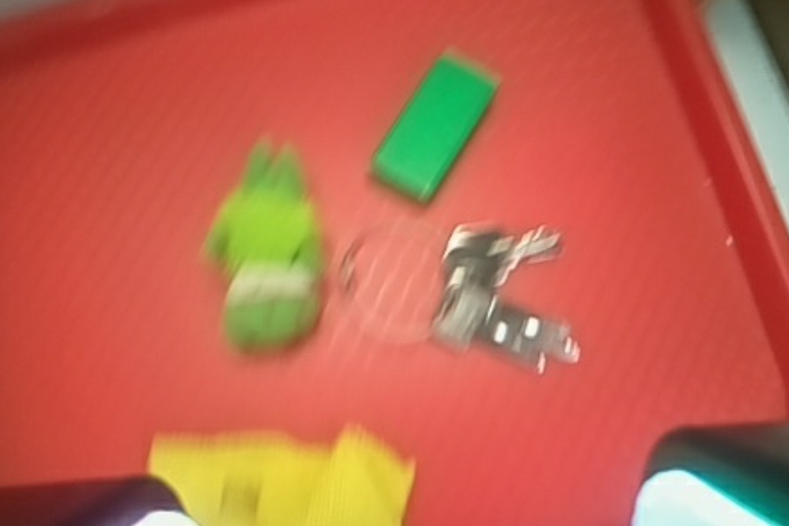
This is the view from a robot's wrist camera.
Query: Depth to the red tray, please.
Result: Roughly 25.1cm.
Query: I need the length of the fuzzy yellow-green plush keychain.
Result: Roughly 7.2cm.
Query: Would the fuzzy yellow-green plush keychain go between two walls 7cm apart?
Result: Yes.
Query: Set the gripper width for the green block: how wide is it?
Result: Roughly 3.1cm.
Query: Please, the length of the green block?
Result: Roughly 6.6cm.
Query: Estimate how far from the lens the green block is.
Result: Roughly 25.1cm.
